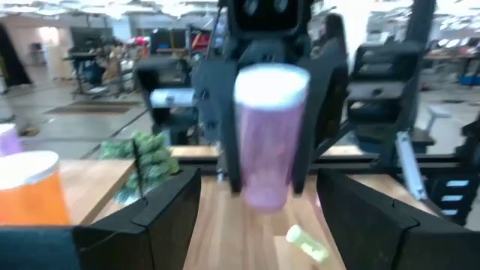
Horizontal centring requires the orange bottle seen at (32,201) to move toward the right.
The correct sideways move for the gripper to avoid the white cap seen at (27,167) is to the right.
